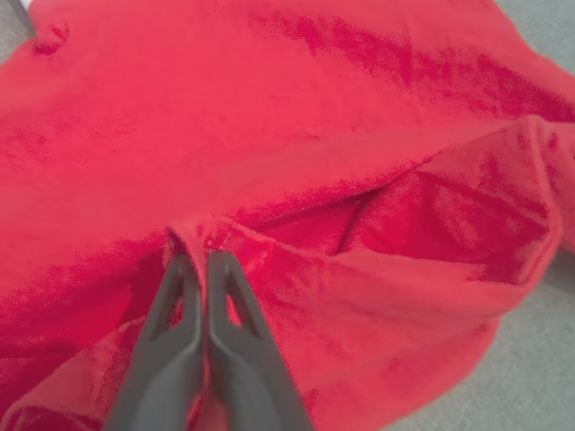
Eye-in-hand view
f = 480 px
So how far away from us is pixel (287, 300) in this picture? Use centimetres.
Approx. 12.4 cm.
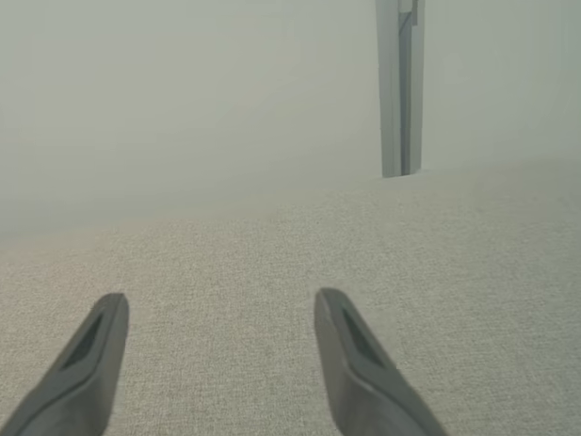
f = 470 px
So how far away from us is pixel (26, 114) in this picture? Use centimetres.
Approx. 77.1 cm.
